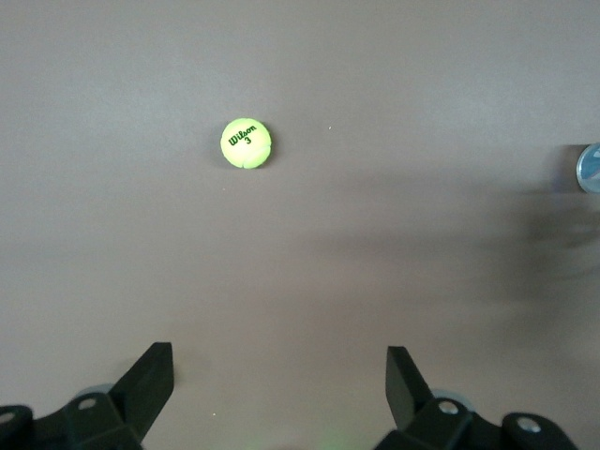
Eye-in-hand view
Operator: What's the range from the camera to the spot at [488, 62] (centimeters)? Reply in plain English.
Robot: The distance between the lens and the spot at [488, 62] is 52.2 centimetres.
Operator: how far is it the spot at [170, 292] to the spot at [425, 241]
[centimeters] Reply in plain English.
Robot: The 3D distance between the spot at [170, 292] and the spot at [425, 241] comes to 41.8 centimetres.
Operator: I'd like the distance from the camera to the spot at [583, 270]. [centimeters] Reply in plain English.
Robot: Seen from the camera, the spot at [583, 270] lies at a depth of 60.0 centimetres.
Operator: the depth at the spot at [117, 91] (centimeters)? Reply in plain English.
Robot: The depth of the spot at [117, 91] is 51.6 centimetres.
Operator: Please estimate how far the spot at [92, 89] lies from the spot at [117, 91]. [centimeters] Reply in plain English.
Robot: The segment joining the spot at [92, 89] and the spot at [117, 91] has a length of 3.6 centimetres.
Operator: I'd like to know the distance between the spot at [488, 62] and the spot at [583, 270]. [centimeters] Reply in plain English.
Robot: The direct distance between the spot at [488, 62] and the spot at [583, 270] works out to 37.7 centimetres.
